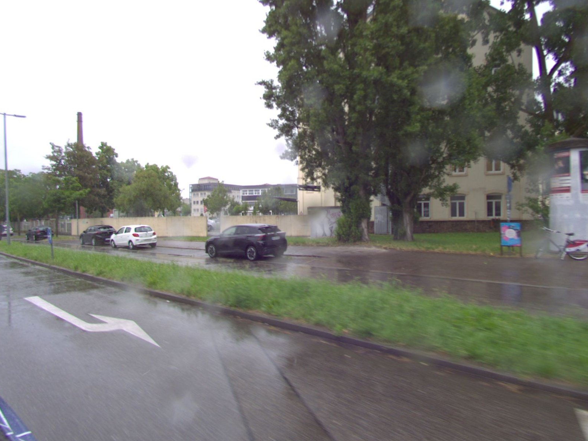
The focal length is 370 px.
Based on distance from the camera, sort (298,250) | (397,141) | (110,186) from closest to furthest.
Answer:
1. (397,141)
2. (298,250)
3. (110,186)

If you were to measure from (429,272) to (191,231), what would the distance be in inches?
1026

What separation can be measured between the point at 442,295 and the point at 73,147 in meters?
48.9

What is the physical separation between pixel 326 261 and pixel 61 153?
4877 cm

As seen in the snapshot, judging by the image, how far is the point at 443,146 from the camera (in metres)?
18.0

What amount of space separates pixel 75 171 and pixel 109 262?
43.4 m

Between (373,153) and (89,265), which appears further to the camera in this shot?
(373,153)

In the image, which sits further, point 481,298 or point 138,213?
point 138,213

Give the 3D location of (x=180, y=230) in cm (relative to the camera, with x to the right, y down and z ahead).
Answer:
(-1044, 89, 3372)

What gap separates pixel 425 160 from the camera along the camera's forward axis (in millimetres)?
18378

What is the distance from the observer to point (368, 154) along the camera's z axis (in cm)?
1816

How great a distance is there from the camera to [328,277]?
26577 mm

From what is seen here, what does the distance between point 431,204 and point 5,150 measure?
3230 cm

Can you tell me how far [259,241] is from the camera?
1514cm

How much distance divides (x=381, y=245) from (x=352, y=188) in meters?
3.39

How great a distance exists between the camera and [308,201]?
5991cm

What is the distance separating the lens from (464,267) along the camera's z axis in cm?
1190

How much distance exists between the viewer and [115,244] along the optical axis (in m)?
23.9

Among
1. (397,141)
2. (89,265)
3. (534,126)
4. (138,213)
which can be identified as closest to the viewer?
(89,265)

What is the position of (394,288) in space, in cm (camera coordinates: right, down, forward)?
(556, 366, 2061)

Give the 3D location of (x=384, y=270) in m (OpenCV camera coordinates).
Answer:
(2.93, 1.58, 12.03)

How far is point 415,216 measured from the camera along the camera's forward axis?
791 inches
